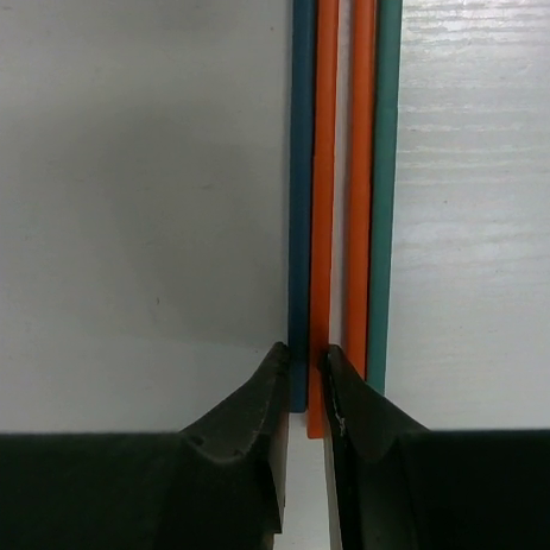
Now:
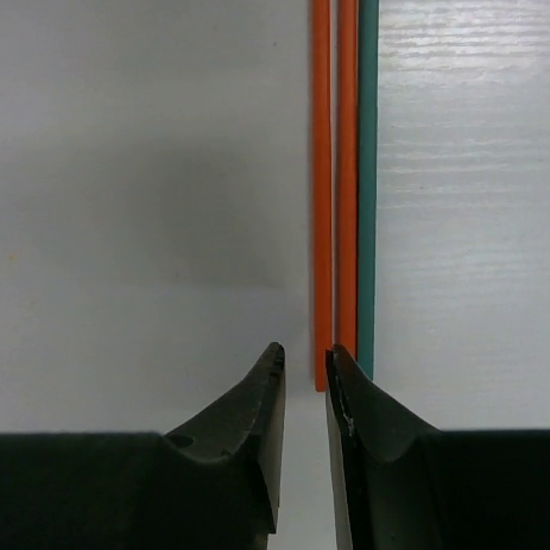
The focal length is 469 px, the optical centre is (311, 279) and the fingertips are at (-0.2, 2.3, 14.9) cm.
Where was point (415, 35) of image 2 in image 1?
[445, 17]
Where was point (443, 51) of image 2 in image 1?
[479, 38]
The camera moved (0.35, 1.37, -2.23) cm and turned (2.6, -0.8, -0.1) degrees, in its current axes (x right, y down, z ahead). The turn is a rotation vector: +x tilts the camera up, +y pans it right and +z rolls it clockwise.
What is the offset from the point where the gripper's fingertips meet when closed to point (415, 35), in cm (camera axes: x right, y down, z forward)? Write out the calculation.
In image 1: (445, 17)
Lens distortion: small
Without the rotation = (445, 17) rotated by (-2.6, 0.8, 0.1) degrees = (449, 44)
Shift in x = 449 − 415 = 34 px
Pixels from centre = 449 − 311 = 138 px
Depth = (focal length × move right − pixels from centre × move ahead) ÷ shift = (469 × 0.35 − 138 × (-2.23)) ÷ 34 = (164.15 − (-307.74)) ÷ 34 = 471.89 ÷ 34 = 13.9 cm
Right of the camera = (x − centre x) × depth ÷ focal length = (415 − 311) × 13.9 ÷ 469 = 3.1 cm
Down from the camera = (y − centre y) × depth ÷ focal length = (35 − 279) × 13.9 ÷ 469 = -7.2 cm
From the fingertips = (right, down, depth) − fingertips = (3.1, -7.2, 13.9) − (-0.2, 2.3, 14.9) = (3.3, -9.5, -1.0) cm
Between the fingers? no
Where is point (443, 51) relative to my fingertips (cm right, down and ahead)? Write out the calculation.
In image 1: (479, 38)
Lens distortion: small
Without the rotation = (479, 38) rotated by (-2.6, 0.8, 0.1) degrees = (483, 63)
Shift in x = 483 − 443 = 40 px
Pixels from centre = 483 − 311 = 172 px
Depth = (focal length × move right − pixels from centre × move ahead) ÷ shift = (469 × 0.35 − 172 × (-2.23)) ÷ 40 = (164.15 − (-383.56)) ÷ 40 = 547.71 ÷ 40 = 13.7 cm
Right of the camera = (x − centre x) × depth ÷ focal length = (443 − 311) × 13.7 ÷ 469 = 3.9 cm
Down from the camera = (y − centre y) × depth ÷ focal length = (51 − 279) × 13.7 ÷ 469 = -6.7 cm
From the fingertips = (right, down, depth) − fingertips = (3.9, -6.7, 13.7) − (-0.2, 2.3, 14.9) = (4.1, -9.0, -1.2) cm
Between the fingers? no
